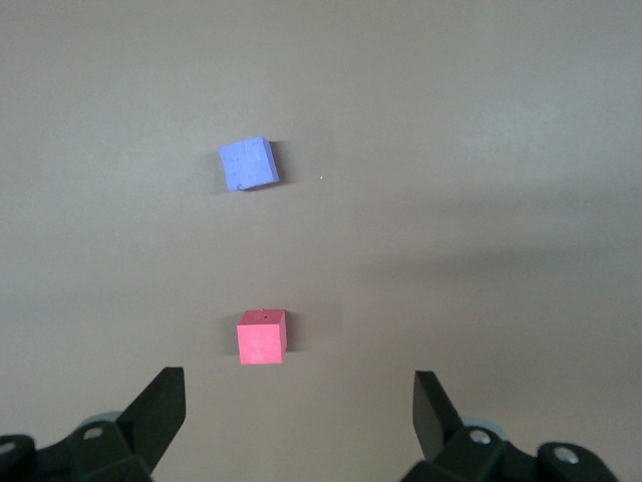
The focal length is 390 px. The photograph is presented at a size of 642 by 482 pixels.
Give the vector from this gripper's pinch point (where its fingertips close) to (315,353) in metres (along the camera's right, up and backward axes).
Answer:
(-0.003, -0.108, -0.444)

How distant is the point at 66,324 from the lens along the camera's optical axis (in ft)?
1.988

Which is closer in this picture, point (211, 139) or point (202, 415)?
point (211, 139)

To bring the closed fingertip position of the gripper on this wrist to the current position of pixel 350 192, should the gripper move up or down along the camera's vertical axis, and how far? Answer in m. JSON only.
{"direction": "up", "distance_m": 0.139}

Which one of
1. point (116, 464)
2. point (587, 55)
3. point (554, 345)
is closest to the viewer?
point (116, 464)

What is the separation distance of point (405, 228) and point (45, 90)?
551mm

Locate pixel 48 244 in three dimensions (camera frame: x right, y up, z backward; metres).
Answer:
(-0.418, 0.001, -0.584)

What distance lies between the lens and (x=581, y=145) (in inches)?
21.63

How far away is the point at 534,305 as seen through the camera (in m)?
0.590

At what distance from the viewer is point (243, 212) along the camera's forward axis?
572 mm

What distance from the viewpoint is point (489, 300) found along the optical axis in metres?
0.589

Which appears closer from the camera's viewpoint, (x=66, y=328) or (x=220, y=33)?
(x=220, y=33)

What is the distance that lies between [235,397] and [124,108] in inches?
18.36

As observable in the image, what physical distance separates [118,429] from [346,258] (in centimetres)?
48.4

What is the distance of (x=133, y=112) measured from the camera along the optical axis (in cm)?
55.0

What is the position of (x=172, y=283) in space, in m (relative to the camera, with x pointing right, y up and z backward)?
(-0.232, -0.059, -0.592)

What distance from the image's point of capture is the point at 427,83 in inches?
21.20

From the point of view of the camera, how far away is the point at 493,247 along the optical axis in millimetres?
575

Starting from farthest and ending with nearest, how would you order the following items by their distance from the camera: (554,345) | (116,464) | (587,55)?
(554,345) > (587,55) > (116,464)

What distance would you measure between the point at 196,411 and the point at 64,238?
0.338 metres

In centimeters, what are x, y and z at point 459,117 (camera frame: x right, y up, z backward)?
(19.1, 17.9, -54.6)

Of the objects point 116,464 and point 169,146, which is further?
point 169,146

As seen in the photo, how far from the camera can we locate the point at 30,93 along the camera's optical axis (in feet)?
1.797

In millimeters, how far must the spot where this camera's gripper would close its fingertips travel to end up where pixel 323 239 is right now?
420

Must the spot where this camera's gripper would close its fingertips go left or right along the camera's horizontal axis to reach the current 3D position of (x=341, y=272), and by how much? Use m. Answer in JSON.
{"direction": "right", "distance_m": 0.036}

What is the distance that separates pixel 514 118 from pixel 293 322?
437 millimetres

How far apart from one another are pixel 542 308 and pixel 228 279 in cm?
48.1
